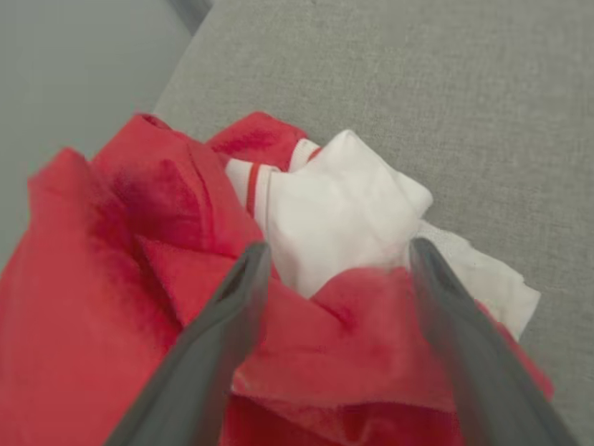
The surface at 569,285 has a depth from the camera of 131 mm.
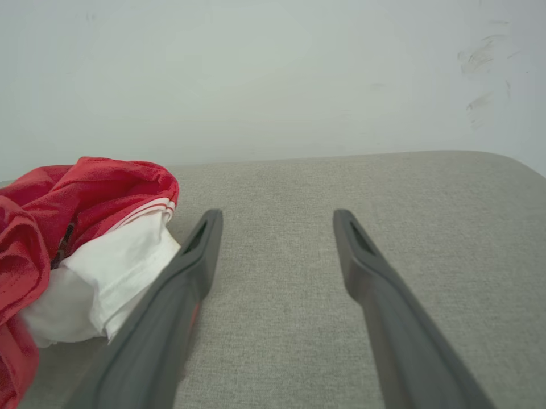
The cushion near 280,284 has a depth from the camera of 247 mm.
